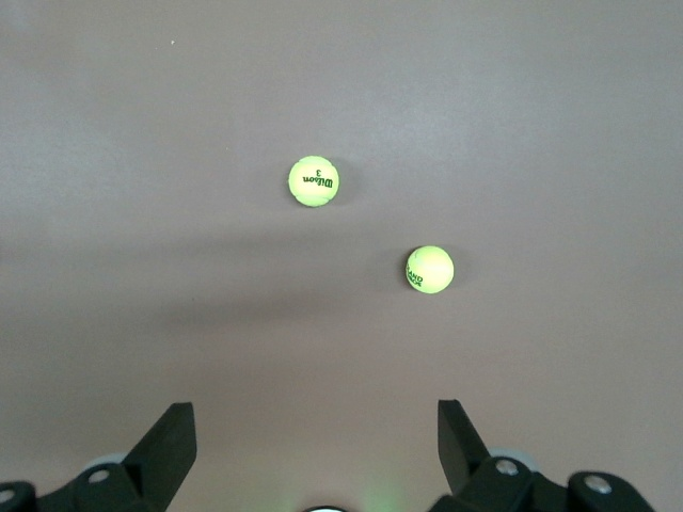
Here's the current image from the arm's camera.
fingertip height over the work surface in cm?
I'd estimate 46.7 centimetres.
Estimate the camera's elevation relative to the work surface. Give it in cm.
It's 61.6 centimetres up.
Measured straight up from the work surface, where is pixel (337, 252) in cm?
It's 0.0 centimetres up.
